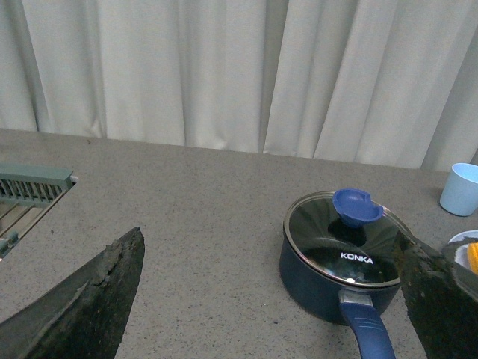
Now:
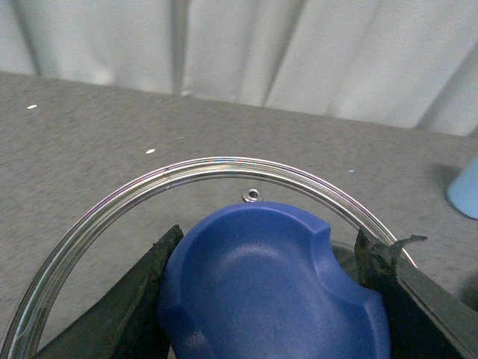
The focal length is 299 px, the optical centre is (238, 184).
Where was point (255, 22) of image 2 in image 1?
[305, 111]
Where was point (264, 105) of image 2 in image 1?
[312, 157]
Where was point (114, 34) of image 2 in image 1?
[229, 122]
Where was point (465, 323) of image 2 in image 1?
on the gripper
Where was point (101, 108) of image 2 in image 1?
[220, 160]
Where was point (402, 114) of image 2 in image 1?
[406, 159]
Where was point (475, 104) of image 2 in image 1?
[458, 149]
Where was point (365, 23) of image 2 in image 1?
[367, 107]
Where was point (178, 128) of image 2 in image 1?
[263, 169]
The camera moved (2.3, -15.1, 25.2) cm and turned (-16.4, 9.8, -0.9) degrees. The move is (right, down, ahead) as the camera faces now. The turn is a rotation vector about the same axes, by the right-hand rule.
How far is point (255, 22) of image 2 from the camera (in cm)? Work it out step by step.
Match in image 1: (305, 111)
Lens distortion: small
With the camera's turn undone = (305, 111) rotated by (16.4, -9.8, 0.9) degrees = (259, 15)
Disparity in y = 15 - 22 = -7 px, too small to triangulate
Depth ≈ 35.2 cm
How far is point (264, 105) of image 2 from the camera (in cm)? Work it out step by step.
Match in image 1: (312, 157)
Lens distortion: small
With the camera's turn undone = (312, 157) rotated by (16.4, -9.8, 0.9) degrees = (263, 69)
Disparity in y = 69 - 105 = -36 px
Pixels from centre = 69 - 184 = -115 px
Depth = (focal length * move down - pixels from centre * move ahead) / disparity = (299 * (-15.1) - (-115) * 25.2) / (-36) = (-4514.9 - (-2898)) / (-36) = -1616.9 / (-36) = 44.9 cm
